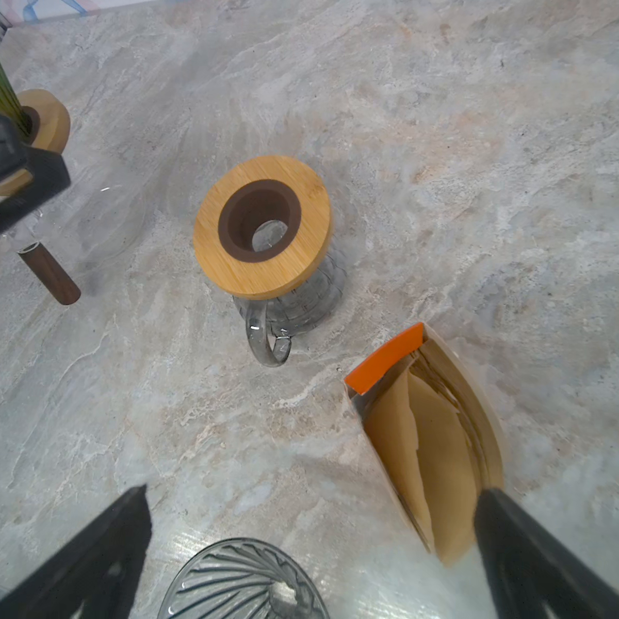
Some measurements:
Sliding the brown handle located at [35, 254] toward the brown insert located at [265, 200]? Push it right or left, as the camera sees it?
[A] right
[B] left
A

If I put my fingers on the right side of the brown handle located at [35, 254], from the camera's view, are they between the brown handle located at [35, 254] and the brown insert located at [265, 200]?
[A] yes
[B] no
A

